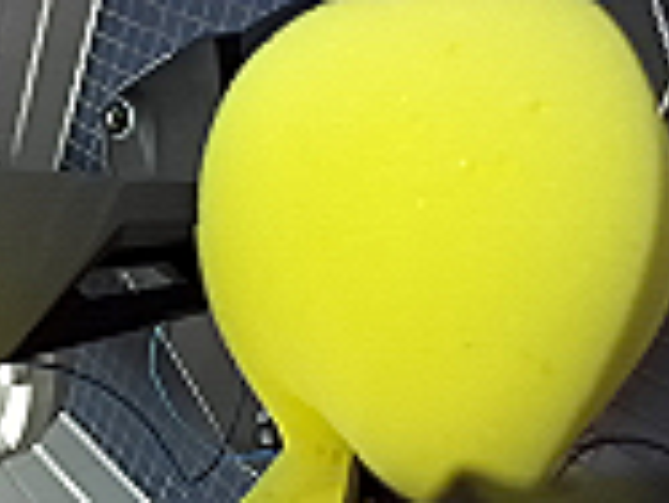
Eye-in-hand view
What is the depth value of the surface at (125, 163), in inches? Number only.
24.9
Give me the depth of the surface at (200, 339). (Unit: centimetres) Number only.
55.0
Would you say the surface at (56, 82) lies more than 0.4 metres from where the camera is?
Yes.
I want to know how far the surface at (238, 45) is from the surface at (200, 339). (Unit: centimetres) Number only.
37.6
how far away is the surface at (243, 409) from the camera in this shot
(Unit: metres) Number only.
0.522
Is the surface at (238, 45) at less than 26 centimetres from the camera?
No.
